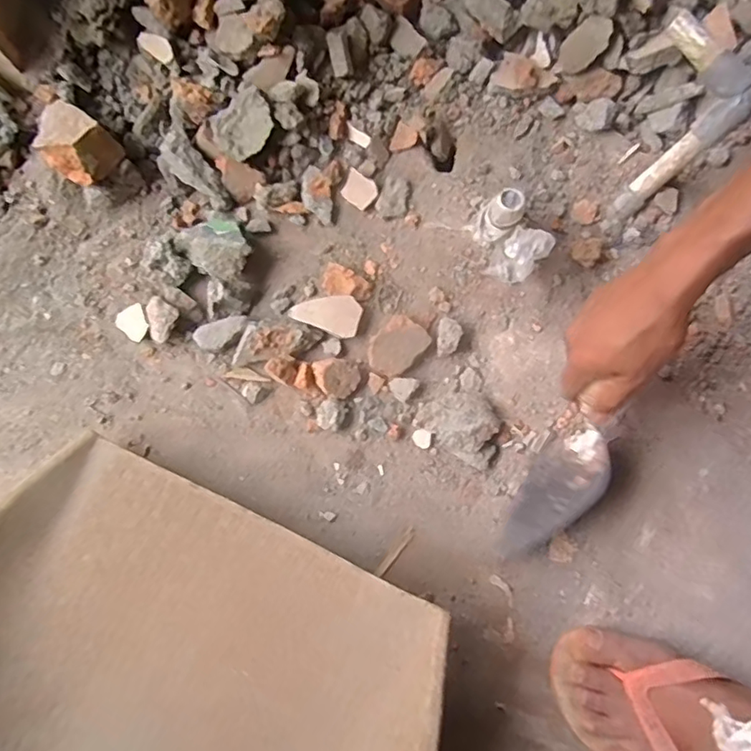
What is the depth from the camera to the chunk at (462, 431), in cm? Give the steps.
Edges: (421, 405), (495, 454)
Physical size parallel to the image plane ≈ 8.5 cm
Apparent size = √((495 - 421)² + (454 - 405)²) = 89 px
Focal length ≈ 560 px
Distance from the camera = focal length · physical size / apparent size = 560 · 8.5 / 89 = 53.5 cm
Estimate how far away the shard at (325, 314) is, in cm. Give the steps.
Edges: (292, 307), (356, 333)
Physical size parallel to the image plane ≈ 7.0 cm
Apparent size = √((356 - 292)² + (333 - 307)²) = 69 px
Distance from the camera = focal length · physical size / apparent size = 560 · 7.0 / 69 = 56.8 cm
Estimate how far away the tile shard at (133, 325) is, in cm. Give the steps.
Edges: (118, 312), (145, 337)
Physical size parallel to the image plane ≈ 3.6 cm
Apparent size = √((145 - 118)² + (337 - 312)²) = 37 px
Distance from the camera = focal length · physical size / apparent size = 560 · 3.6 / 37 = 54.5 cm
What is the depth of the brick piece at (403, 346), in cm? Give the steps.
Edges: (418, 323), (372, 372)
Physical size parallel to the image plane ≈ 6.6 cm
Apparent size = √((418 - 372)² + (372 - 323)²) = 67 px
Distance from the camera = focal length · physical size / apparent size = 560 · 6.6 / 67 = 55.2 cm
